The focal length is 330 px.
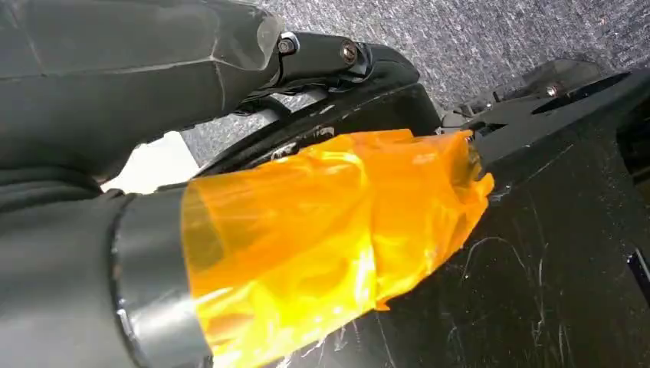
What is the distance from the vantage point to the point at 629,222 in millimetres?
48

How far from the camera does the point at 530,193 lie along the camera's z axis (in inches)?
1.70

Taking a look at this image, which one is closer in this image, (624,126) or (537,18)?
(624,126)

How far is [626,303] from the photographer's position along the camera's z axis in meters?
0.046

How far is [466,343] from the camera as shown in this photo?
0.129ft

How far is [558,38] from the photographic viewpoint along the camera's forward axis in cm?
13.0

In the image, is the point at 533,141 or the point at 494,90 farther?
the point at 494,90

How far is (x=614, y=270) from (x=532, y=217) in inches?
0.62

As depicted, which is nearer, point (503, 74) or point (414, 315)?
point (414, 315)

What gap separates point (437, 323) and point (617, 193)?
0.034 metres

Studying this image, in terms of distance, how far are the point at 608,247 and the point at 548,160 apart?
0.015 meters

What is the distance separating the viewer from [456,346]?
0.039 metres

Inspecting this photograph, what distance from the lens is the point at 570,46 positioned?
0.422 ft

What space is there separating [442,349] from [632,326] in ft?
0.099

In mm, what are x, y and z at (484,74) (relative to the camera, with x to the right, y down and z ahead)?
(69, -52, 149)

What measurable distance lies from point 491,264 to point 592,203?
19mm

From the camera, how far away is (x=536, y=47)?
13.5cm

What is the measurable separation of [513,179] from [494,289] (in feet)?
0.047

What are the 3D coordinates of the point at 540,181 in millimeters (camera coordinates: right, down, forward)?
(28, -1, 44)

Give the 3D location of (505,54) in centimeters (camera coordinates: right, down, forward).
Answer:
(7.5, -5.9, 14.2)

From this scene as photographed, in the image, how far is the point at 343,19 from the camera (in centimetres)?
17.4
